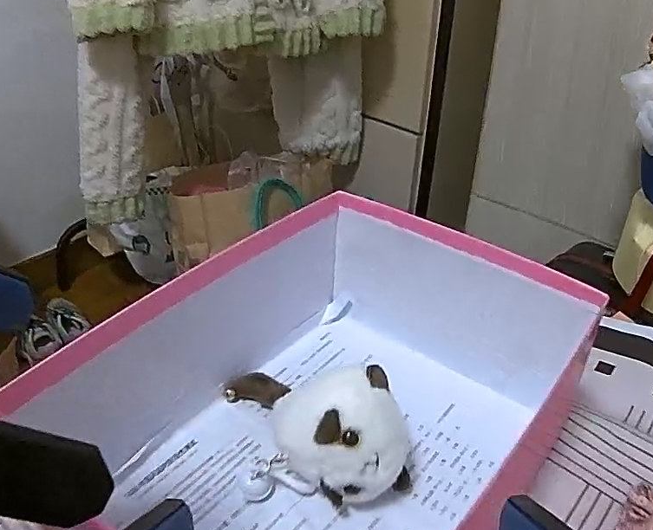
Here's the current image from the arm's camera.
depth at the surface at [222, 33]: 38.2in
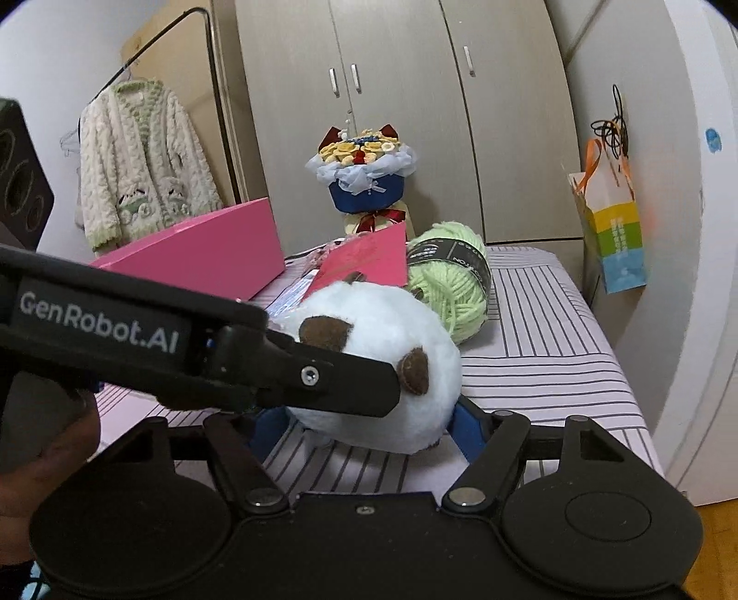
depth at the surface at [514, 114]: 32.4in
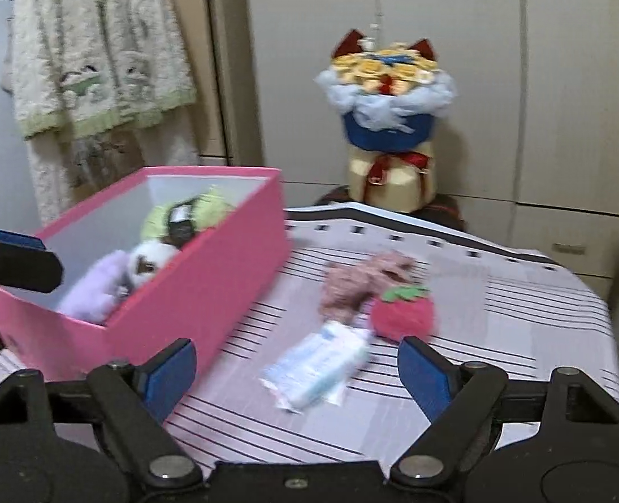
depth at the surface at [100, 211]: 17.9in
